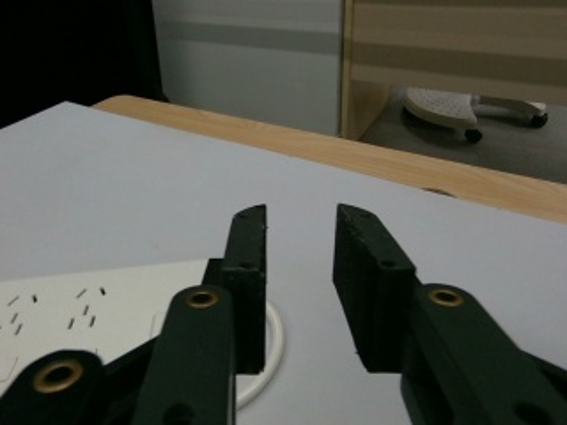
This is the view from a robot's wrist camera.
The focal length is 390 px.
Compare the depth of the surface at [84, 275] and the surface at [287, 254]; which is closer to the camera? The surface at [84, 275]
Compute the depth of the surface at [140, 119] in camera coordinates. 22.0 in
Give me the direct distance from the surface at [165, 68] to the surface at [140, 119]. 45.0 in
